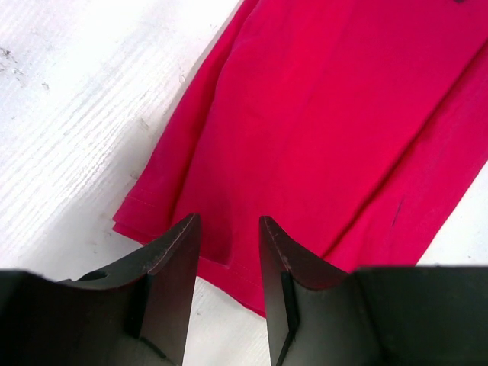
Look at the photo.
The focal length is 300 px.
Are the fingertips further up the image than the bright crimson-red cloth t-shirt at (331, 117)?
No.
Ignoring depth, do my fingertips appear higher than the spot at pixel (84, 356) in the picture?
Yes.
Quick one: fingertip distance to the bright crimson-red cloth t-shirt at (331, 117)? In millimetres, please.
I estimate 106 millimetres.
